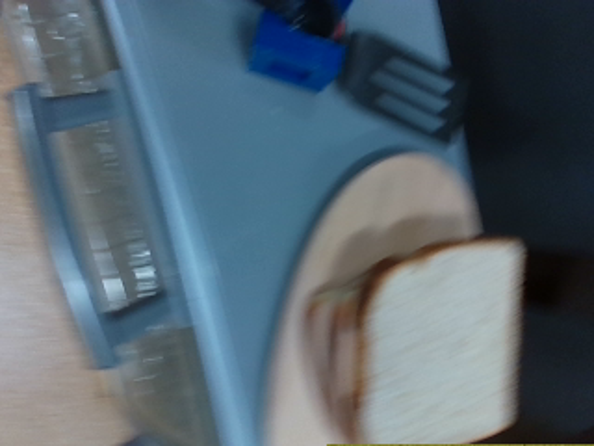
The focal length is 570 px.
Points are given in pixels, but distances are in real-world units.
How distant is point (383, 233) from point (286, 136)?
0.07m

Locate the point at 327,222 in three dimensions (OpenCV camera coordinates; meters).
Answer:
(0.011, 0.001, 0.297)

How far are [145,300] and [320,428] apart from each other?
11.4 centimetres

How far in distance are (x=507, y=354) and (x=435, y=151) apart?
124 mm

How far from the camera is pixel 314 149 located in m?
0.31

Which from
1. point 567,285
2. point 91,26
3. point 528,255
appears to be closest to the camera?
point 91,26

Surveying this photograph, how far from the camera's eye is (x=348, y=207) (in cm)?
30.1

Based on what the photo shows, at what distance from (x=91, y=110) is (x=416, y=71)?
0.18 meters

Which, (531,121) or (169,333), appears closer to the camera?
(169,333)

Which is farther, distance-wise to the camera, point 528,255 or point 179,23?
point 528,255

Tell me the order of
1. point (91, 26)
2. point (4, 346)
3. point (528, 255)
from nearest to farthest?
point (91, 26)
point (528, 255)
point (4, 346)

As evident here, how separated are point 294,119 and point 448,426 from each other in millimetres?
177

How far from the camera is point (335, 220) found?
298mm

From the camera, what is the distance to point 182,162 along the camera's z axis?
277mm

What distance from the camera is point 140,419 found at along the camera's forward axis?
1.300 feet

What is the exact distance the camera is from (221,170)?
286 millimetres

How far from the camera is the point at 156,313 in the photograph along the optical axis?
0.923ft

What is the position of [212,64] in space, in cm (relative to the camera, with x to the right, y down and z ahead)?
(-4.6, -7.7, 28.0)

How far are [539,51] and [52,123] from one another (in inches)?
15.09

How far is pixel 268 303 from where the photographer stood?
302 mm

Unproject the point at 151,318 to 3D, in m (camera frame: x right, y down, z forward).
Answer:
(-0.076, 0.048, 0.279)

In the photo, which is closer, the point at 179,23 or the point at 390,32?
the point at 179,23

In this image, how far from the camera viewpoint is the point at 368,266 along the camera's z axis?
0.31 metres
